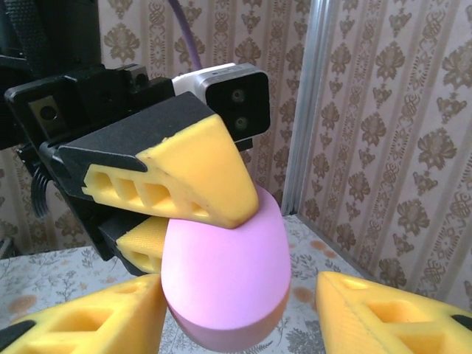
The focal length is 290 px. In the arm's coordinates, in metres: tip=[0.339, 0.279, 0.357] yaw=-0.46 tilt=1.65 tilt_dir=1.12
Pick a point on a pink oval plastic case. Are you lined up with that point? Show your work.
Pink oval plastic case: at (226, 276)
Spot straight below the gripper: (241, 286)
Gap right in the picture: about -0.005 m
Gap up in the picture: about -0.008 m (measured in the arm's xy plane; from this camera angle, the point appears above the landing spot)
Picture right, in the arm's axes = (cos(yaw), sin(yaw)) = (cos(-0.46), sin(-0.46)) = (0.896, -0.444)
Picture up, in the arm's axes = (-sin(yaw), cos(yaw)) = (0.444, 0.896)
Move = gap right * picture right + gap up * picture up = -0.005 * (0.896, -0.444) + (-0.008) * (0.444, 0.896) = (-0.008, -0.005) m
New position = tip + move = (0.339, 0.279) + (-0.008, -0.005) = (0.331, 0.274) m
Distance to move = sqrt((-0.008)^2 + (-0.005)^2) = 0.009 m
Lined up (within 0.02 m)? 0.009 < 0.02, so yes
